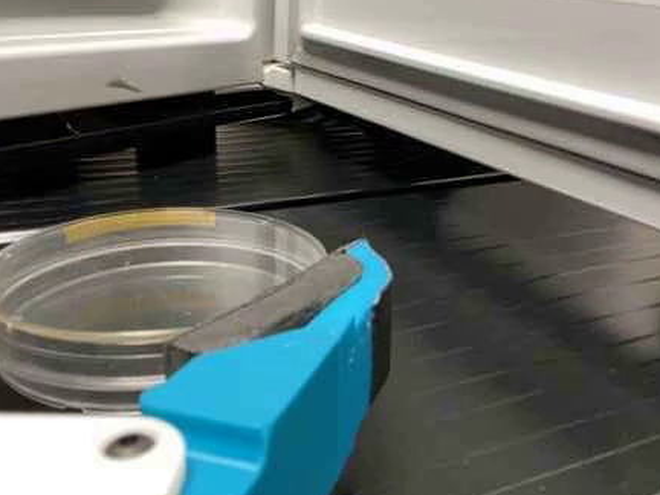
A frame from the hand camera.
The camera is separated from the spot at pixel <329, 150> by 44.8 cm.
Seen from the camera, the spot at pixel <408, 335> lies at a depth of 25.5 cm.
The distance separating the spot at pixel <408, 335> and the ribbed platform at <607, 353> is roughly 7.2 cm.
